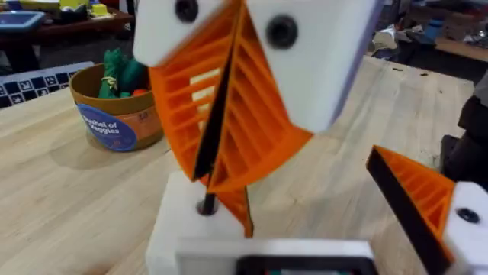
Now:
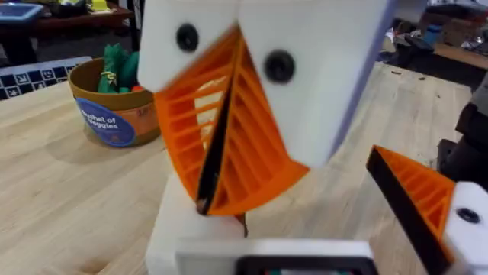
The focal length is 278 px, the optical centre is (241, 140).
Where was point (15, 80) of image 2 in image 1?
[19, 87]
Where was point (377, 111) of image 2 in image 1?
[378, 108]
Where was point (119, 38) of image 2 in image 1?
[120, 42]
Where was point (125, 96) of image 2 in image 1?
[126, 101]
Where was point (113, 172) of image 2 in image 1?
[115, 176]
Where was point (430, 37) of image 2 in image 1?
[432, 32]
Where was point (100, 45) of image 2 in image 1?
[101, 50]
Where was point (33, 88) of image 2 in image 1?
[37, 95]
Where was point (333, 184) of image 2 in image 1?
[335, 183]
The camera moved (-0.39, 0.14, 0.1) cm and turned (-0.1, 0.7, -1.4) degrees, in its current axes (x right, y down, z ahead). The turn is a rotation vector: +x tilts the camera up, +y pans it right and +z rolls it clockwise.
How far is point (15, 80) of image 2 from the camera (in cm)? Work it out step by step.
Match in image 1: (19, 87)
Lens distortion: small
Corrected for the turn = (19, 87) rotated by (0.1, -0.7, 1.4) degrees = (15, 80)
Shift in x = 15 - 15 = 0 px, too small to triangulate
Depth by eye ≈ 126.1 cm
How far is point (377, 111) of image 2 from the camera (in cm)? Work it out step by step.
Match in image 1: (378, 108)
Lens distortion: small
Corrected for the turn = (378, 108) rotated by (0.1, -0.7, 1.4) degrees = (375, 111)
Shift in x = 375 - 377 = -2 px, too small to triangulate
Depth by eye ≈ 61.4 cm
